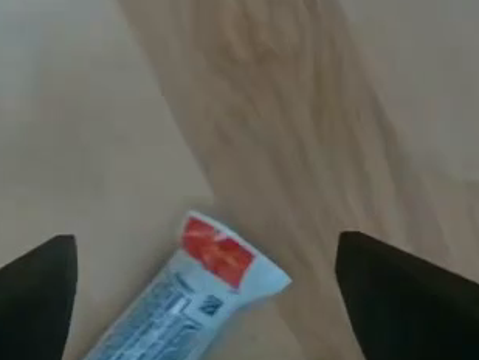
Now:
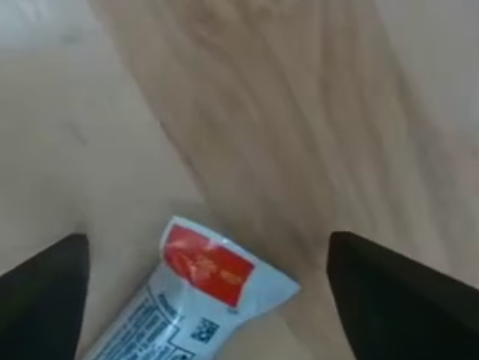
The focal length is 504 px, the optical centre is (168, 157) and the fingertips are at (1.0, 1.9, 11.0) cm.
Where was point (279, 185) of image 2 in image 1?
[277, 190]
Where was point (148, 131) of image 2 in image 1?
[172, 140]
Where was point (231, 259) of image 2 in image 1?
[236, 249]
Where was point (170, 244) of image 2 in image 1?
[186, 232]
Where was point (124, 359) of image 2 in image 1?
[144, 325]
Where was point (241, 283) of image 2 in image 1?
[242, 269]
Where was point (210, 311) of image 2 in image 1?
[216, 289]
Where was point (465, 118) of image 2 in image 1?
[433, 147]
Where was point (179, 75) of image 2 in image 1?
[199, 97]
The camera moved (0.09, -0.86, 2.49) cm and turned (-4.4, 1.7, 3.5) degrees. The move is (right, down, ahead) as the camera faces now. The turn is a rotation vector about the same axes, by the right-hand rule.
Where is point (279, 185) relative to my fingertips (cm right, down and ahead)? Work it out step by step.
Match in image 1: (277, 190)
Lens distortion: small
Without the rotation = (277, 190) rotated by (4.4, -1.7, -3.5) degrees = (262, 145)
Parallax in y = 145 - 185 = -40 px
Pixels from centre = 145 - 157 = -12 px
Depth = (focal length * move down - pixels from centre * move ahead) / parallax = (504 * (-0.86) - (-12) * 2.49) / (-40) = (-433.44 - (-29.88)) / (-40) = -403.56 / (-40) = 10.1 cm
Right of the camera = (x - centre x) * depth / focal length = (279 - 168) * 10.1 / 504 = 2.2 cm
Down from the camera = (y - centre y) * depth / focal length = (185 - 157) * 10.1 / 504 = 0.6 cm
Offset = (right, down, depth) - fingertips = (2.2, 0.6, 10.1) - (1.0, 1.9, 11.0) = (1.2, -1.3, -0.9) cm
Between the fingers? maybe
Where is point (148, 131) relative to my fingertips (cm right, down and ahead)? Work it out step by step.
Match in image 1: (172, 140)
Lens distortion: small
Without the rotation = (172, 140) rotated by (4.4, -1.7, -3.5) degrees = (155, 101)
Parallax in y = 101 - 131 = -30 px
Pixels from centre = 101 - 157 = -56 px
Depth = (focal length * move down - pixels from centre * move ahead) / parallax = (504 * (-0.86) - (-56) * 2.49) / (-30) = (-433.44 - (-139.44)) / (-30) = -294 / (-30) = 9.8 cm
Right of the camera = (x - centre x) * depth / focal length = (148 - 168) * 9.8 / 504 = -0.4 cm
Down from the camera = (y - centre y) * depth / focal length = (131 - 157) * 9.8 / 504 = -0.5 cm
Offset = (right, down, depth) - fingertips = (-0.4, -0.5, 9.8) - (1.0, 1.9, 11.0) = (-1.4, -2.4, -1.2) cm
Between the fingers? no
